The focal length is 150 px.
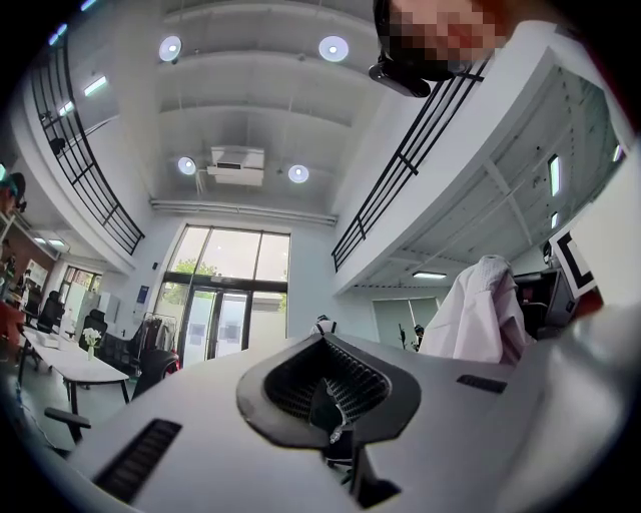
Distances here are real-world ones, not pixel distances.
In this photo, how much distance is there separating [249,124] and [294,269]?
4277 millimetres

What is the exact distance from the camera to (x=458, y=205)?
5.848 feet

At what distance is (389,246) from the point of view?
2.239 m

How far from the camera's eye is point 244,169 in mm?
3516

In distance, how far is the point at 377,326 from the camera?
400.2cm

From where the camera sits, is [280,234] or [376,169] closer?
[376,169]

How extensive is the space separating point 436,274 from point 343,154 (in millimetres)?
4214

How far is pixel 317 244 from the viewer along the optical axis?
4.781 metres

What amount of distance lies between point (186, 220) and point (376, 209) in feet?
18.334

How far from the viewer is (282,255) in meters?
4.524

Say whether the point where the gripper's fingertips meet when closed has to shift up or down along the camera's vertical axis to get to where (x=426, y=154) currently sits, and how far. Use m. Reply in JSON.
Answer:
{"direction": "up", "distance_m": 1.502}

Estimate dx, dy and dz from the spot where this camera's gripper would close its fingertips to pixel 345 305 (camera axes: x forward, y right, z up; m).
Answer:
(3.936, 0.647, -1.244)

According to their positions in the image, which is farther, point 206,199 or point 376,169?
point 206,199

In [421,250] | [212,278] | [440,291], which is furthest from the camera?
[440,291]

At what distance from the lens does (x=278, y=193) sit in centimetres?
509.0

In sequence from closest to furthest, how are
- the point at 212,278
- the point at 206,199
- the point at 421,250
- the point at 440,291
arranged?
1. the point at 421,250
2. the point at 212,278
3. the point at 206,199
4. the point at 440,291

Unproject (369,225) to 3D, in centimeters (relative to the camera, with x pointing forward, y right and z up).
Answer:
(299.3, 98.2, 66.4)

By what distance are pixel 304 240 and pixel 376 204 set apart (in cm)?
254.3

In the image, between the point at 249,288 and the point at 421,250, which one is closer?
the point at 421,250

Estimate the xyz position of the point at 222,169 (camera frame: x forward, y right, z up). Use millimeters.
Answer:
(3328, -2659, 2395)

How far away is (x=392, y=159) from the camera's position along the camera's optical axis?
85.98 inches

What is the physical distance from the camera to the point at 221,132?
310.5 cm

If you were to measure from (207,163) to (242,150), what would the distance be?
5.886 ft

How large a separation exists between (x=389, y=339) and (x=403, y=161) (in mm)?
4386

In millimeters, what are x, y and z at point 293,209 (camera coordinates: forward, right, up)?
(4916, -920, 1630)

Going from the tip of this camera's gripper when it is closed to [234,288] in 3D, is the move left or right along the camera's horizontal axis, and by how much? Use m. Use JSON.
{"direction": "left", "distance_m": 2.293}

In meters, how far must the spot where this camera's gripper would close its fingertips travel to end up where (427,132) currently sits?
2.807
